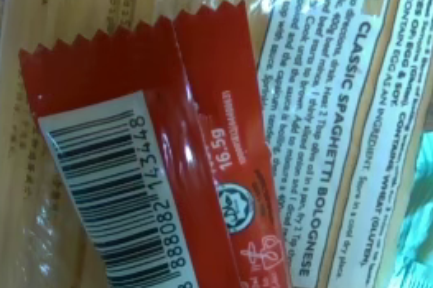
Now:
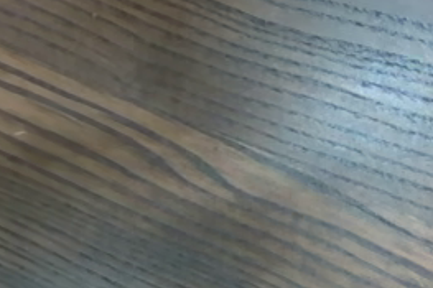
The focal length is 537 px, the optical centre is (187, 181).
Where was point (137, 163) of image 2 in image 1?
out of view
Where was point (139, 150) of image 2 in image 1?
out of view
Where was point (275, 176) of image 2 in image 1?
out of view
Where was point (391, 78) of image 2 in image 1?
out of view
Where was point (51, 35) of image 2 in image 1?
out of view
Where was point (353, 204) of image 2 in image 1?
out of view
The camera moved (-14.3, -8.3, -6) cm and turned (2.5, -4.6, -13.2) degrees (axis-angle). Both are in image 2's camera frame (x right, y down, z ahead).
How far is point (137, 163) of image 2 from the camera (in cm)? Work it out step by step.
Match in image 1: out of view, so can't triangulate
Depth by eye ≈ 18.1 cm
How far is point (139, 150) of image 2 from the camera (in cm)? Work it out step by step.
Match in image 1: out of view, so can't triangulate
Depth by eye ≈ 18.0 cm
